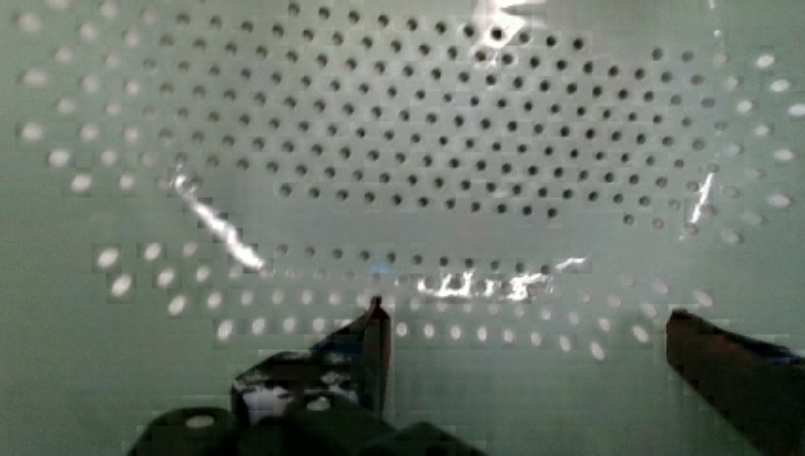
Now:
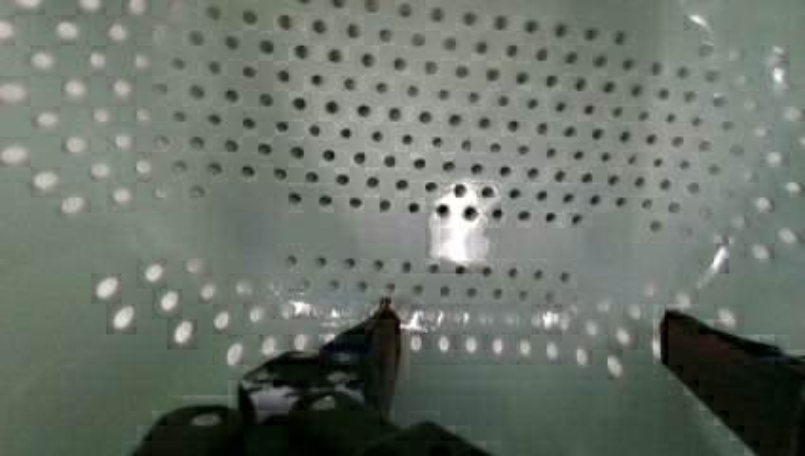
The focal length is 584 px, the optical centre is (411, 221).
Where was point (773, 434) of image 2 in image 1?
on the gripper
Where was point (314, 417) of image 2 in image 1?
on the gripper
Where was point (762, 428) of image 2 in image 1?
on the gripper
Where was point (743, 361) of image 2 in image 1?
on the gripper
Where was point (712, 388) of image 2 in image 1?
on the gripper
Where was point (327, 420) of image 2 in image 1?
on the gripper
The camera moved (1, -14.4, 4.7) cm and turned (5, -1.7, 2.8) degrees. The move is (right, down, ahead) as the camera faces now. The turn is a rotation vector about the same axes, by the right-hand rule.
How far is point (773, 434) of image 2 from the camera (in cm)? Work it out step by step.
In image 1: it moves with the camera, so can't triangulate
Depth: about 12.1 cm
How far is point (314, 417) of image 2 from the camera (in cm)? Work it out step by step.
In image 1: it moves with the camera, so can't triangulate
Depth: about 10.0 cm
